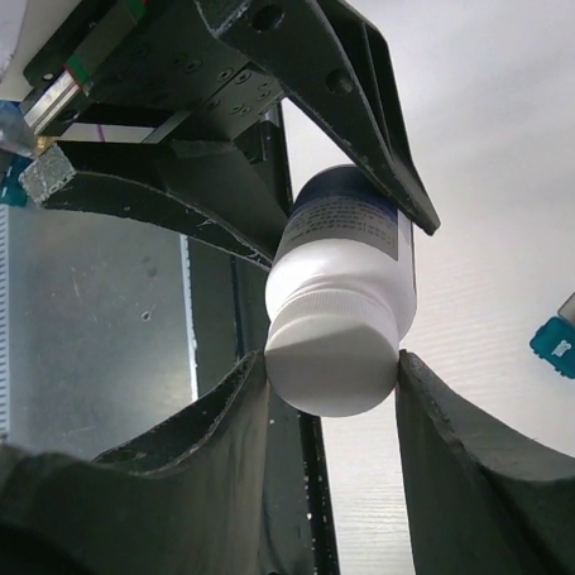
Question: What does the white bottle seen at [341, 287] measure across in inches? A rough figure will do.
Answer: 2 in

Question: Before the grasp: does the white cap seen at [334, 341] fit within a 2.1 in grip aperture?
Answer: yes

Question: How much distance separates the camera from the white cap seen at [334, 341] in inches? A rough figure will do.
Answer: 5 in

